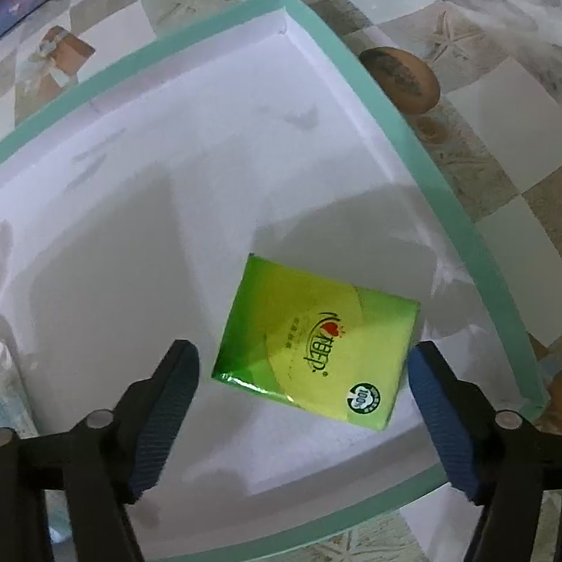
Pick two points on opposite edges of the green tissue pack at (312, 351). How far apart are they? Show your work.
Physical size ~ 4.4 cm
Edge pixels: (297, 406), (334, 280)
Apparent size = sqrt((334 - 297)**2 + (406 - 280)**2) = 131 px
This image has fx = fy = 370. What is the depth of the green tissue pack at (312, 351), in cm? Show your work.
Depth = focal length * physical size / apparent size = 370 * 4.4 / 131 = 12.4 cm
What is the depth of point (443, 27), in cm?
18.9
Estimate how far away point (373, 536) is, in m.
0.12
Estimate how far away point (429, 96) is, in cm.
17.5
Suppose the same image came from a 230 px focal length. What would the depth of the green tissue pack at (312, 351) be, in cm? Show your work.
Depth = focal length * physical size / apparent size = 230 * 4.4 / 131 = 7.7 cm
